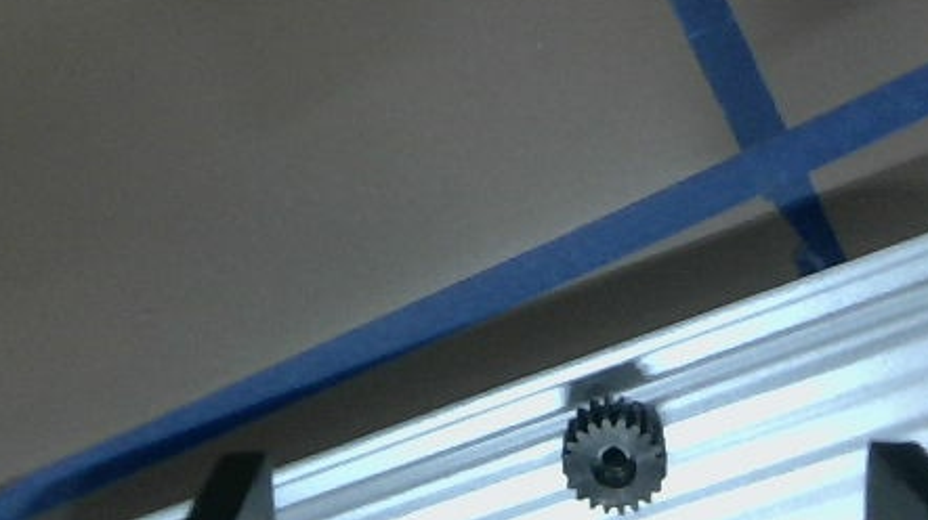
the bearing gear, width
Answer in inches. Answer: 0.8 inches
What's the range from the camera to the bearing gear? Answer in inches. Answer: 8.0 inches
